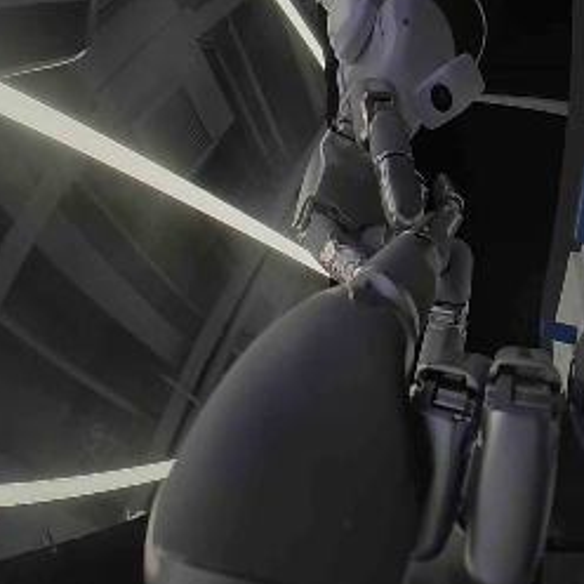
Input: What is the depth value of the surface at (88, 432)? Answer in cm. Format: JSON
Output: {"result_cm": 237.4}
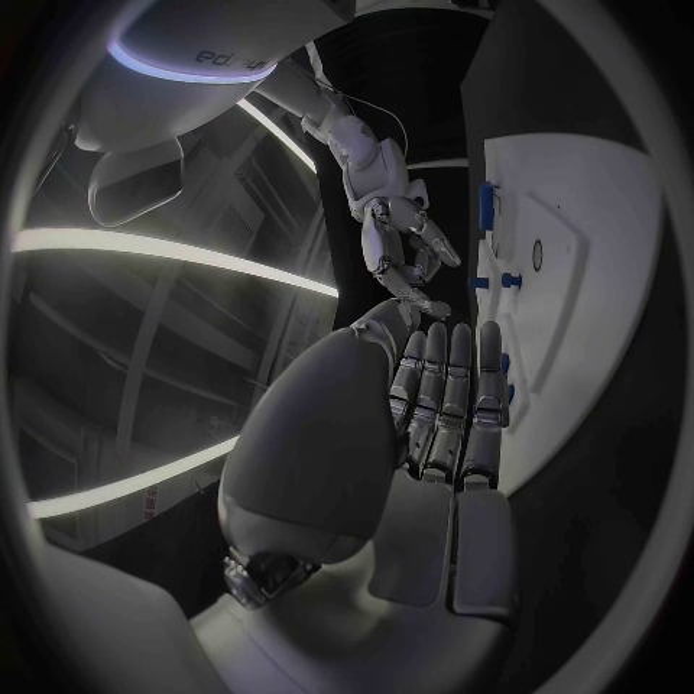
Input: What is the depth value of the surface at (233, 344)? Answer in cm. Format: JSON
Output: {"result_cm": 263.5}
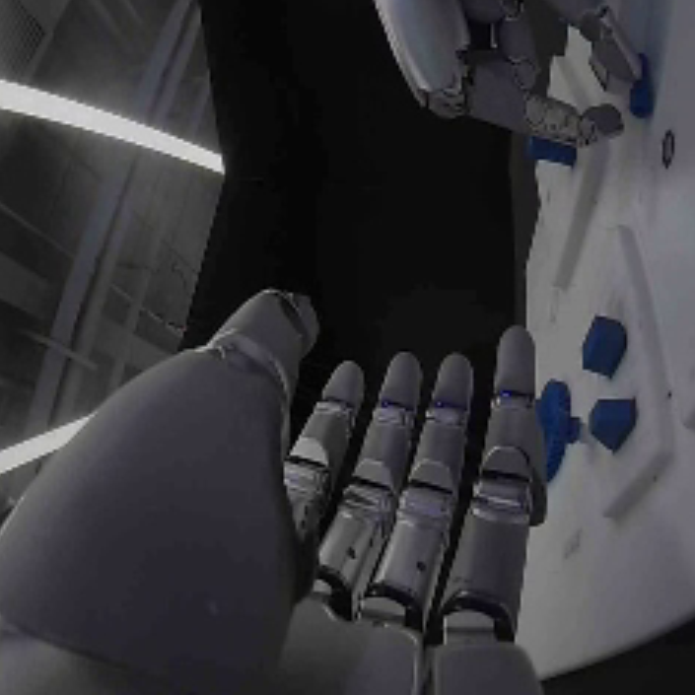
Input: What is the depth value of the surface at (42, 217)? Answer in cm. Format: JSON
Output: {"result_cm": 233.5}
